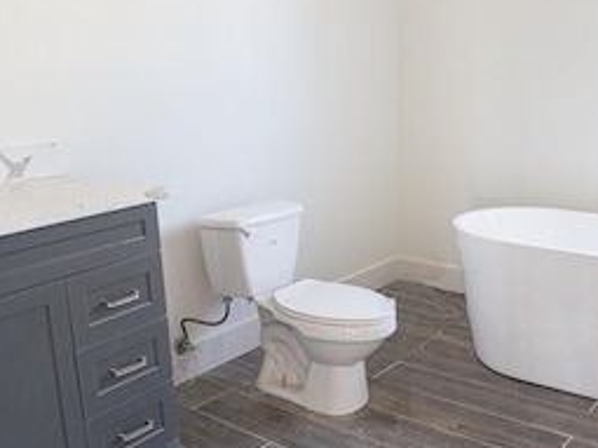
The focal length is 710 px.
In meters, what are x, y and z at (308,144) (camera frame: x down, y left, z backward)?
(-0.39, -0.05, -3.44)

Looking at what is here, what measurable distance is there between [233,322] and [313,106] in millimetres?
1105

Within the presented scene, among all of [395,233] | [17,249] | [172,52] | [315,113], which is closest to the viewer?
[17,249]

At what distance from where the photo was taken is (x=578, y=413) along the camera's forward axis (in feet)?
8.52

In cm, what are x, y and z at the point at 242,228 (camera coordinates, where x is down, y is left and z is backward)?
(2, 21, -277)

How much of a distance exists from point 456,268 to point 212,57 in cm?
186

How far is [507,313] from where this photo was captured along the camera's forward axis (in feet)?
9.24

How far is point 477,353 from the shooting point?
306cm

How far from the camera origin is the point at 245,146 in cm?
311

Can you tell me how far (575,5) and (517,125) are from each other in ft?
2.06

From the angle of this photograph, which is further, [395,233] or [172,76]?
[395,233]

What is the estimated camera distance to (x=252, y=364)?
312cm

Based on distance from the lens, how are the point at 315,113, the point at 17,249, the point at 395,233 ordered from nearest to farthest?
the point at 17,249 < the point at 315,113 < the point at 395,233

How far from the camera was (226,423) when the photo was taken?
2.66 meters

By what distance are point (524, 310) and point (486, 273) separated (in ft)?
0.68

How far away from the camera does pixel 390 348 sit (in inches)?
127

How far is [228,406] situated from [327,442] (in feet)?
1.52

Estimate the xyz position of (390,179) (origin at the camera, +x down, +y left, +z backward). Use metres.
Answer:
(-0.25, -0.53, -4.01)

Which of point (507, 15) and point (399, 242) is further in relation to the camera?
point (399, 242)

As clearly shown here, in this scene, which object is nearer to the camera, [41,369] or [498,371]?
[41,369]

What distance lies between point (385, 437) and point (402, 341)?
0.83 meters

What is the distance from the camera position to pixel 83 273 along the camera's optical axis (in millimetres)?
1956

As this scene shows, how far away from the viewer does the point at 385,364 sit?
306cm
